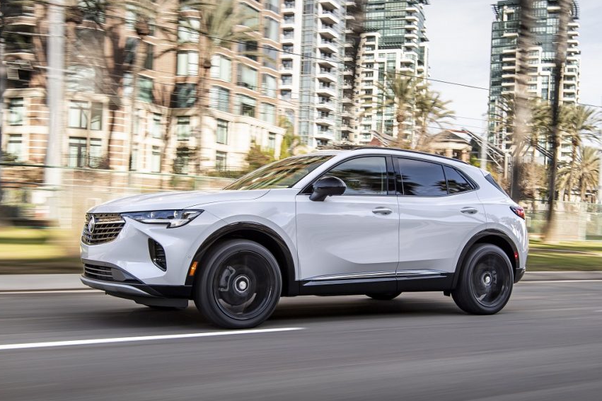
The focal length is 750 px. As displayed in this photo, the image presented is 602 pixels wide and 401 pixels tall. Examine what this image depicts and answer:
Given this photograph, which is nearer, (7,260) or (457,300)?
(457,300)

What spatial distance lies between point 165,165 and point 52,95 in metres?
24.7

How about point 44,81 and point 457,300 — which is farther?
point 44,81

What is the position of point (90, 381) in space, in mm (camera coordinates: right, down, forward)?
(-1241, 1070, 4416)

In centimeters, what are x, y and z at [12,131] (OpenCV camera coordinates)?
(-1778, -422, 4626)

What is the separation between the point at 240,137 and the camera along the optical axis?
58.7 metres

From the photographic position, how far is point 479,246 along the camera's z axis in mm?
7868

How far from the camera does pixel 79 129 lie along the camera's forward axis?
1874 inches

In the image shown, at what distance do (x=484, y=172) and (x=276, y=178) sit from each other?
269cm

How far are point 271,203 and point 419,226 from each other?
1.66m

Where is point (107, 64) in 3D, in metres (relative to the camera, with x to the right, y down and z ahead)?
(-8.48, -5.97, 32.90)

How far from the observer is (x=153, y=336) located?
5853 mm

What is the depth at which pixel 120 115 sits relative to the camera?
156 ft

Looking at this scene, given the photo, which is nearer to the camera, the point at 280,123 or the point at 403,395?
the point at 403,395

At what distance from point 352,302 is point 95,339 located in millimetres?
3900

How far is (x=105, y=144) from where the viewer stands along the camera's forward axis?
45871mm

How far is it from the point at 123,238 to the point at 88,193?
356 inches

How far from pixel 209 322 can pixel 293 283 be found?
32.7 inches

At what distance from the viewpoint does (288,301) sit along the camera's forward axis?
342 inches

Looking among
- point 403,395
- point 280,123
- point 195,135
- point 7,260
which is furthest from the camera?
point 280,123

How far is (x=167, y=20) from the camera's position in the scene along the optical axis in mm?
39893

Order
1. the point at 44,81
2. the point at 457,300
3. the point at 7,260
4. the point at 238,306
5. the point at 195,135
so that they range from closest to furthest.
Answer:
the point at 238,306 < the point at 457,300 < the point at 7,260 < the point at 195,135 < the point at 44,81

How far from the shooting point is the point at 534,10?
21733mm
